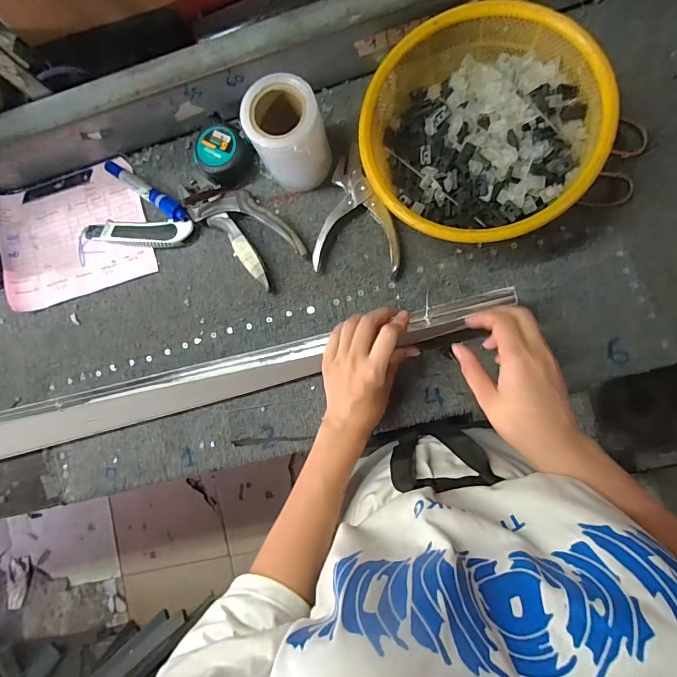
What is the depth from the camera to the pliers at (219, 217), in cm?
49.5
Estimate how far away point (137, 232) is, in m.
0.506
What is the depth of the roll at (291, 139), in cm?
45.1
